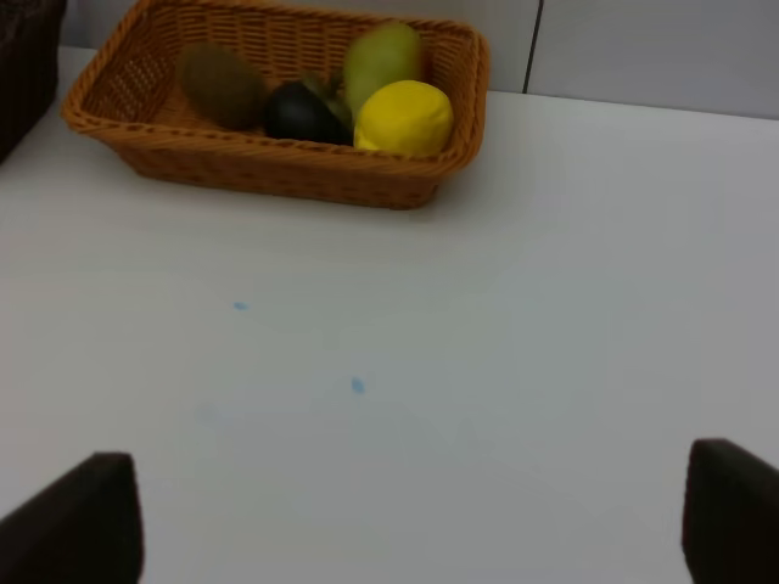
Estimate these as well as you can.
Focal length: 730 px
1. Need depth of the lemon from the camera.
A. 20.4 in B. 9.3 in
A.
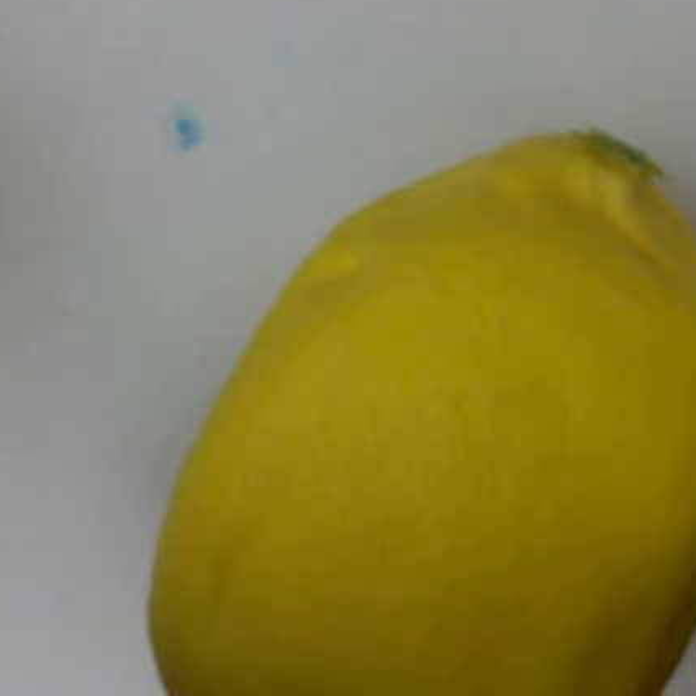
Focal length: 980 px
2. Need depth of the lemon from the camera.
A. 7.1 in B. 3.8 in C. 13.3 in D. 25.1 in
B.
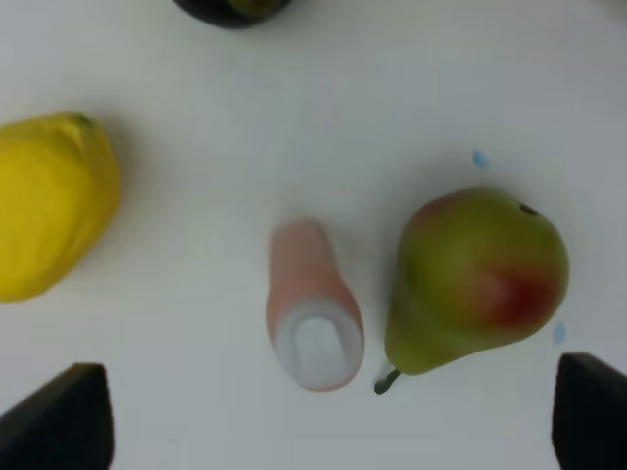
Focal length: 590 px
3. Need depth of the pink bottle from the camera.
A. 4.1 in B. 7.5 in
B.
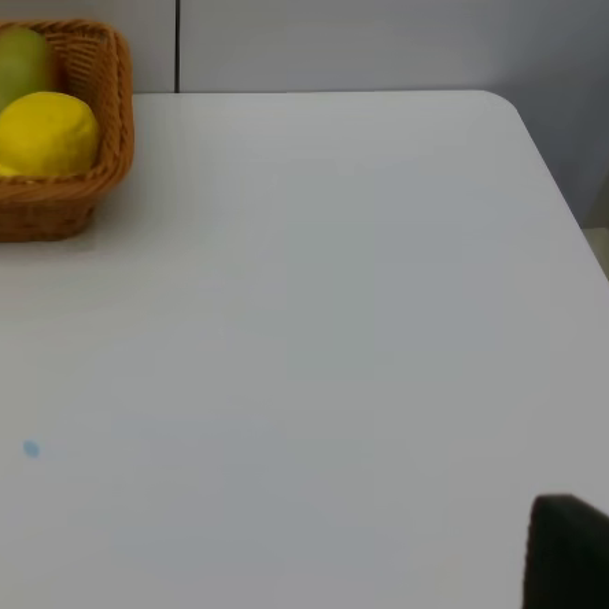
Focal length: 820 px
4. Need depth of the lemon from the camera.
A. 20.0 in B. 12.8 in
A.
